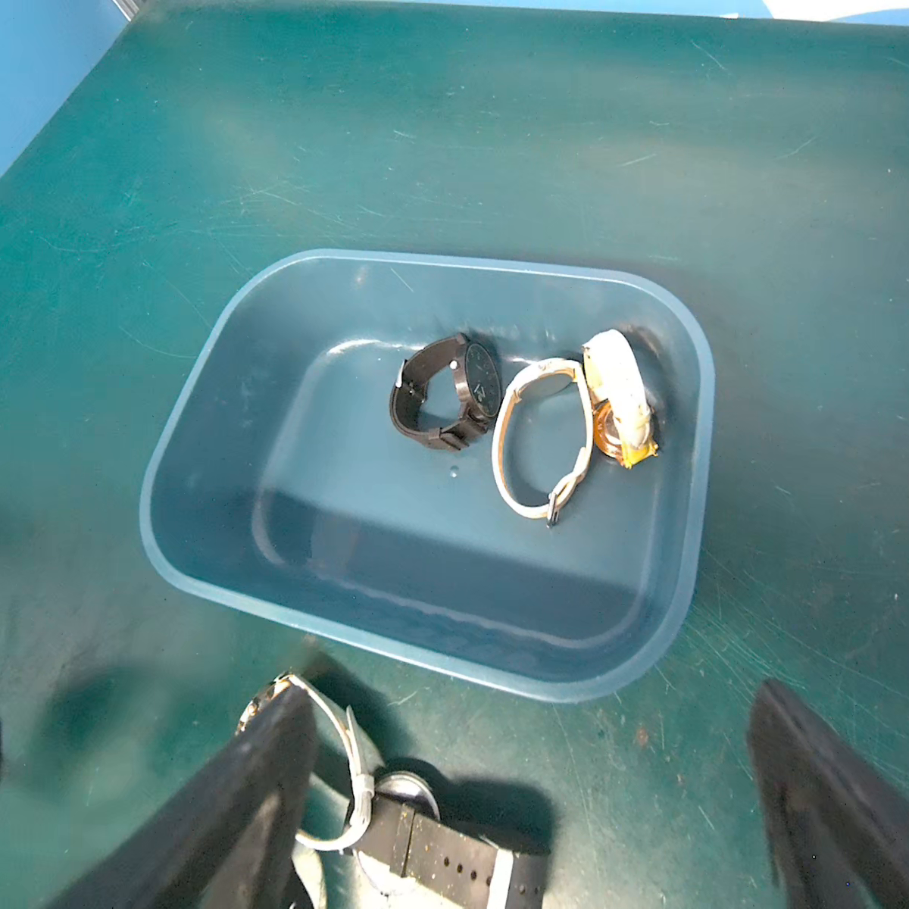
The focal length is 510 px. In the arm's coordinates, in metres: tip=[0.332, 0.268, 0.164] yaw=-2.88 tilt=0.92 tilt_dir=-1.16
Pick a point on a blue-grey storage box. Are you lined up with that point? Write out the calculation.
Blue-grey storage box: at (314, 522)
Going straight down, the gripper lands at: (578, 714)
Error right in the image: about -0.140 m
Error up in the image: about 0.086 m
Image right, in the arm's axes = (cos(yaw), sin(yaw)) = (cos(-2.88), sin(-2.88)) = (-0.966, -0.259)
Image up, in the arm's axes = (-sin(yaw), cos(yaw)) = (0.259, -0.966)
Move = error right * image right + error up * image up = -0.140 * (-0.966, -0.259) + 0.086 * (0.259, -0.966) = (0.158, -0.047) m
New position = tip + move = (0.332, 0.268) + (0.158, -0.047) = (0.490, 0.221) m
Length of the move = sqrt(0.158^2 + (-0.047)^2) = 0.165 m
Lined up (within 0.02 m)? 0.165 >= 0.02, so no
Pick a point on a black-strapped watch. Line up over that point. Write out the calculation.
Black-strapped watch: at (460, 354)
Going straight down, the gripper lands at: (578, 714)
Error right in the image: about -0.049 m
Error up in the image: about 0.151 m
Image right, in the arm's axes = (cos(yaw), sin(yaw)) = (cos(-2.88), sin(-2.88)) = (-0.966, -0.259)
Image up, in the arm's axes = (-sin(yaw), cos(yaw)) = (0.259, -0.966)
Move = error right * image right + error up * image up = -0.049 * (-0.966, -0.259) + 0.151 * (0.259, -0.966) = (0.086, -0.133) m
New position = tip + move = (0.332, 0.268) + (0.086, -0.133) = (0.418, 0.135) m
Length of the move = sqrt(0.086^2 + (-0.133)^2) = 0.158 m
Lined up before the move (within 0.02 m)? 0.158 >= 0.02, so no
